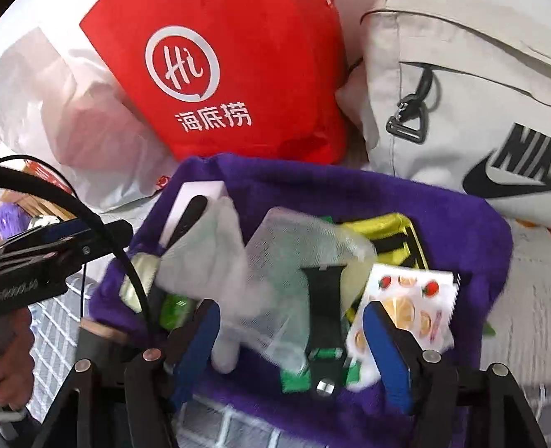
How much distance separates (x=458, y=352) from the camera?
0.118 meters

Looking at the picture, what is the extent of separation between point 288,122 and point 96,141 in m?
0.253

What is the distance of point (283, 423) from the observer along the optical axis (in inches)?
4.75

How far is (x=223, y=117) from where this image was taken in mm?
230

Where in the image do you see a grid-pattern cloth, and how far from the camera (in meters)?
(245, 445), 0.144 meters

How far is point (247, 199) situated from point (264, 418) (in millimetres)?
209

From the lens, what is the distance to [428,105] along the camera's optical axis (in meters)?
0.152

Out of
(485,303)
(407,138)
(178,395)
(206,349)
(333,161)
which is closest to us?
(178,395)

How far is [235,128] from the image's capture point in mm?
236

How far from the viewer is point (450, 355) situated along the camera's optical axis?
12.3cm

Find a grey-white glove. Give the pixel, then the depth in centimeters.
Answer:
[212,255], 18.9 centimeters

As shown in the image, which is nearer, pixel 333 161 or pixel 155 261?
pixel 155 261

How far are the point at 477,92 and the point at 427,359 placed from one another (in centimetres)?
18.1

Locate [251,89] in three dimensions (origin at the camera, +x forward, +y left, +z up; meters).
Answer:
(0.191, 0.021, 0.112)

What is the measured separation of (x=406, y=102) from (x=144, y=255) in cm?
26.2

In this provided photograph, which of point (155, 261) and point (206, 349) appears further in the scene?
point (155, 261)

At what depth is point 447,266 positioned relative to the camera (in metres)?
0.164

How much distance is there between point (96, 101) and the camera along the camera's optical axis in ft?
0.840

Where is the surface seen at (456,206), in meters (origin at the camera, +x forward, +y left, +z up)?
(0.168, -0.146, 0.016)

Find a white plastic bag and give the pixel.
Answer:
(59, 114)

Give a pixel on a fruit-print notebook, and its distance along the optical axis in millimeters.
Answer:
[415,309], 128 millimeters

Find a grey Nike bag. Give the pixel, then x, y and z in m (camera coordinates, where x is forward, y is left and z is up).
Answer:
(494, 122), at (0.124, -0.158, 0.079)

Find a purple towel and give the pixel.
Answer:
(444, 214)
